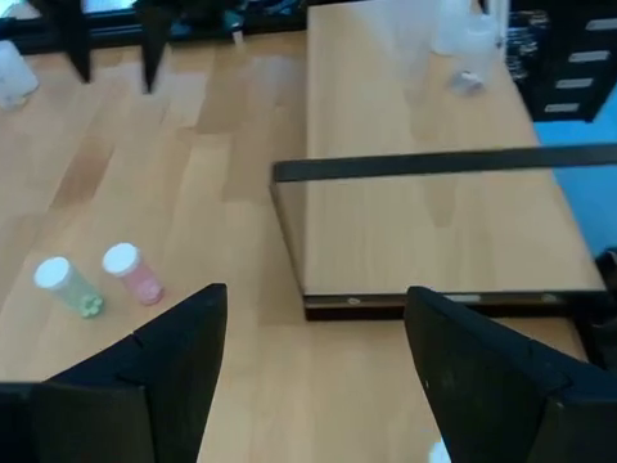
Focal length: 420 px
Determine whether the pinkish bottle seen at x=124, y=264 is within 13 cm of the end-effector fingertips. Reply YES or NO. NO
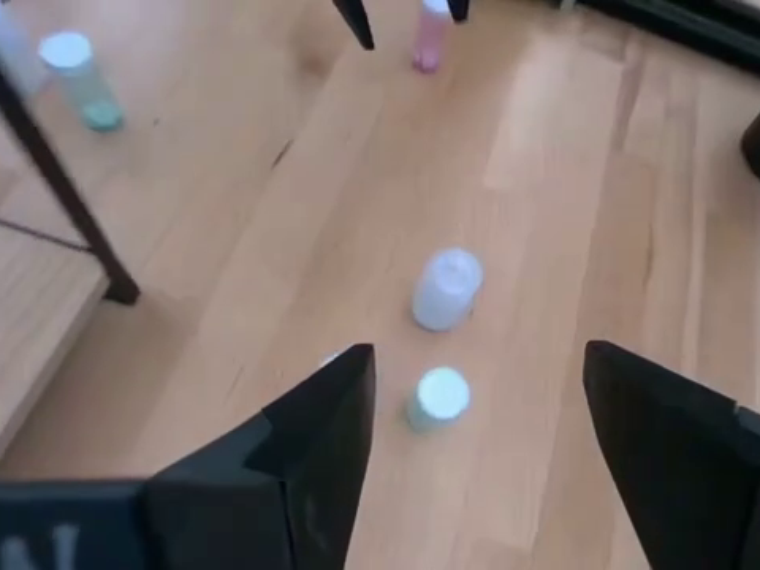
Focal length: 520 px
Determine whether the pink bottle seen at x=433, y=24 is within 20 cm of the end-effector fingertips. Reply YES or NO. NO
